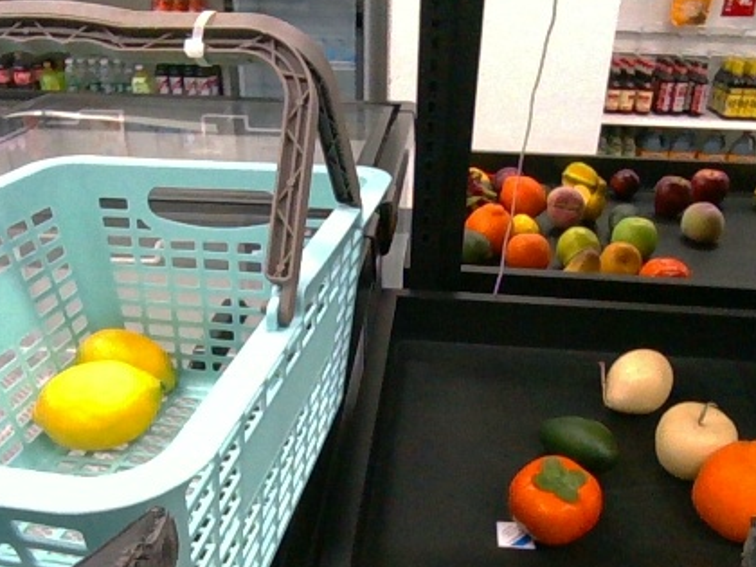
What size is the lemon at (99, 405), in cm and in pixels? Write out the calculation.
Actual size: about 8.3 cm
Edge pixels: (35, 405), (159, 405)
Size in pixels = 159 - 35 = 124 px
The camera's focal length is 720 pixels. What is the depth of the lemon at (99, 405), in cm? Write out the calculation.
Distance from the camera = focal length * actual size / size in pixels = 720 * 8.3 / 124 = 48.2 cm
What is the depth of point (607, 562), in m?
0.680
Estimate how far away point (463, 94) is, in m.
0.899
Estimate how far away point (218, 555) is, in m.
0.314
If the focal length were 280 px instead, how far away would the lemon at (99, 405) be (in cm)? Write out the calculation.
Distance from the camera = focal length * actual size / size in pixels = 280 * 8.3 / 124 = 18.7 cm
